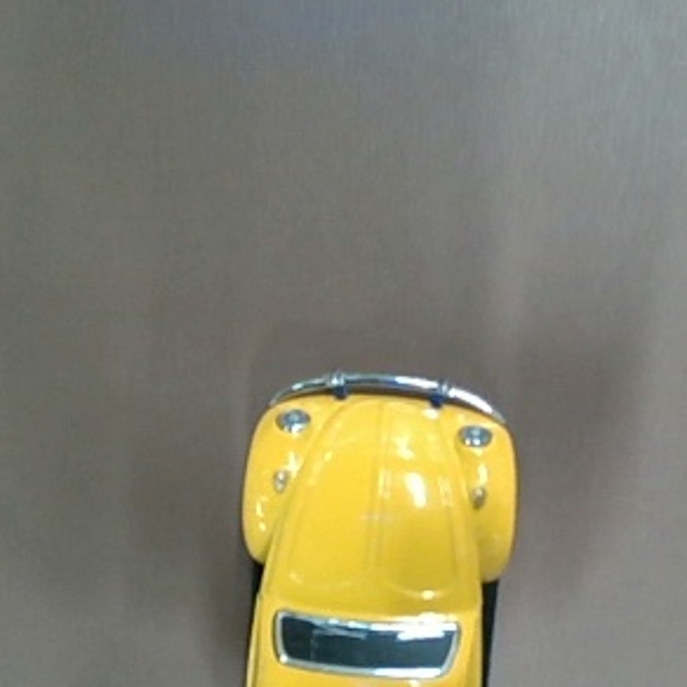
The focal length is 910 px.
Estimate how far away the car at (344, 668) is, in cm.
14.5
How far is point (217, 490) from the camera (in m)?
0.170
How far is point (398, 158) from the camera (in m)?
0.162
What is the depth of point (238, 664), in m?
0.175
